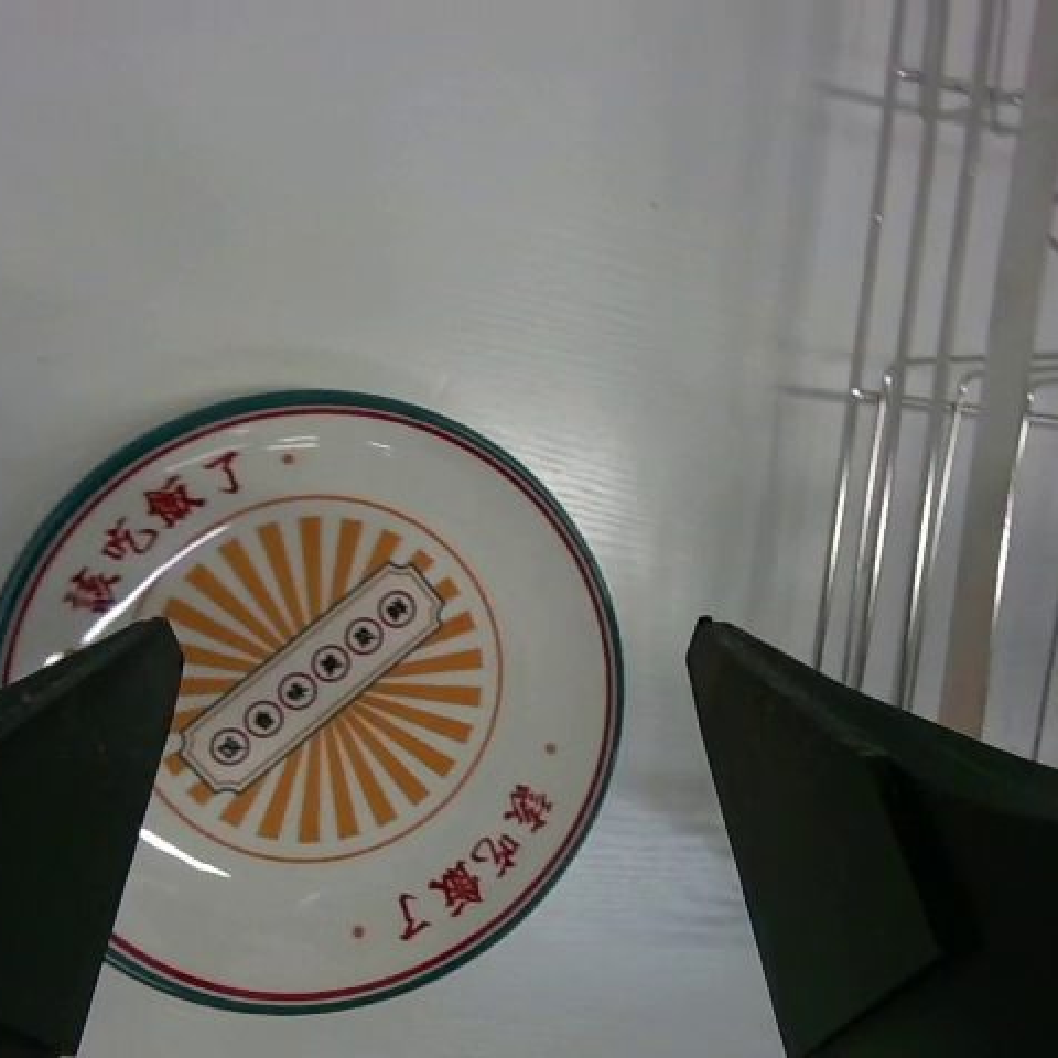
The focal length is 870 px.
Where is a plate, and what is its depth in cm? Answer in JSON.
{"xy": [389, 750], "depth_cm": 29.2}
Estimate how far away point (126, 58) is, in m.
0.258
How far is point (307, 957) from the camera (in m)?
0.283
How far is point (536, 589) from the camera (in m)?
0.290
